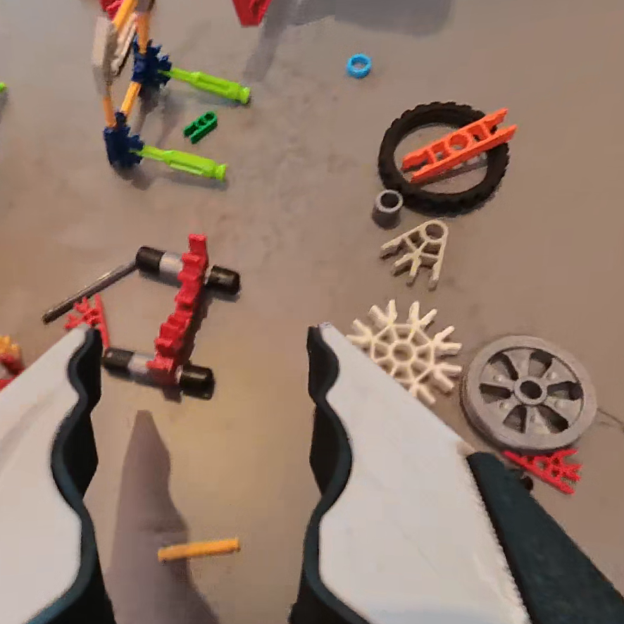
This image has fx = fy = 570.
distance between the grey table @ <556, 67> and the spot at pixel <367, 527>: 0.23m
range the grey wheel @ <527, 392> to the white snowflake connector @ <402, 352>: 0.04m
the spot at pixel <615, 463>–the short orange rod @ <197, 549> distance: 0.13m
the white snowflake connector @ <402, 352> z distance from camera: 0.20m
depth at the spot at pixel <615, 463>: 0.19m
